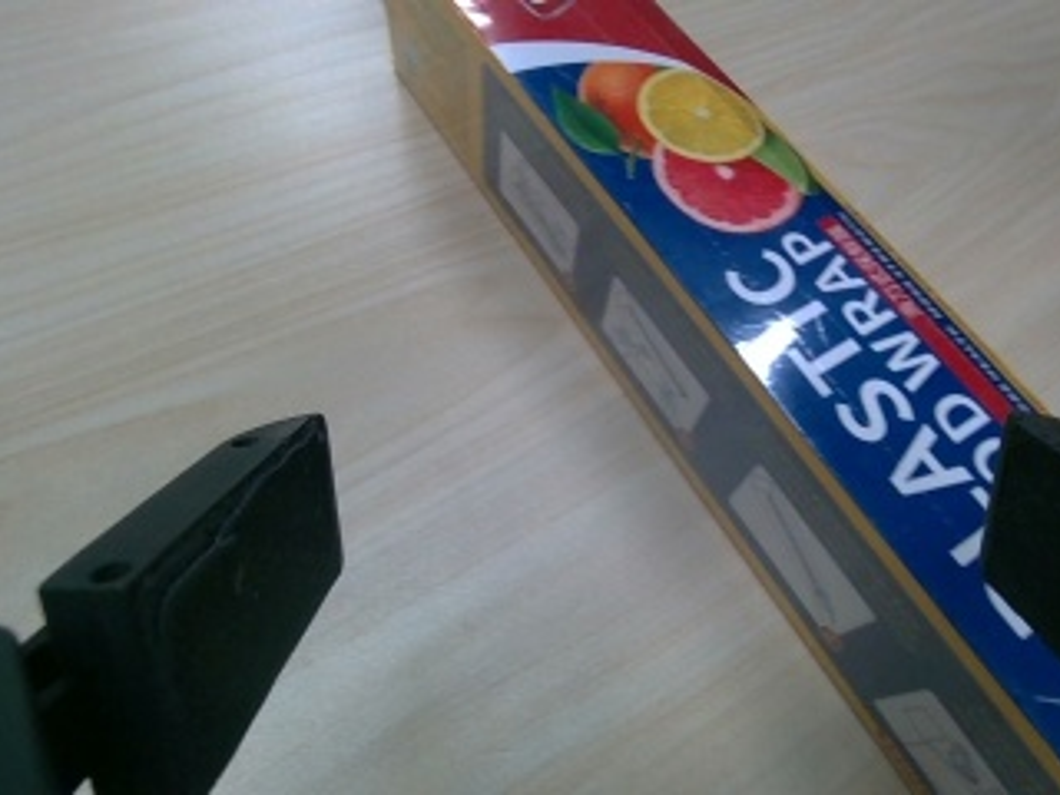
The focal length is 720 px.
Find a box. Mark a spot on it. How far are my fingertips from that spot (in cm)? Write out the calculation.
Where the fingertips would meet: at (651, 445), depth ≈ 11.4 cm
Box: at (826, 399), depth ≈ 13.5 cm
Ahead = object depth - fingertip depth = 13.5 - 11.4 = 2.1 cm
Right of the fingertips ≈ 3.5 cm
Down from the fingertips ≈ -0.7 cm
Distance = √(ahead² + right² + down²) = √(2.1² + 3.5² + (-0.7)²) = 4.1 cm
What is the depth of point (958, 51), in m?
0.291
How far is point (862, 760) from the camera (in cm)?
15.5
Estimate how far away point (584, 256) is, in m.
0.175
